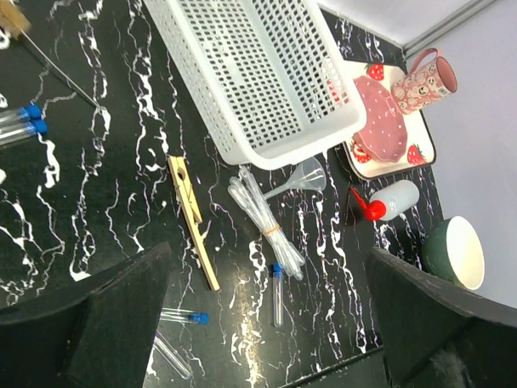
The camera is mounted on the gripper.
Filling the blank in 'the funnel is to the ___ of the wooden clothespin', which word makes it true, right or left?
right
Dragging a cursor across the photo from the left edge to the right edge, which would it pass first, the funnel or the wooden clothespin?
the wooden clothespin
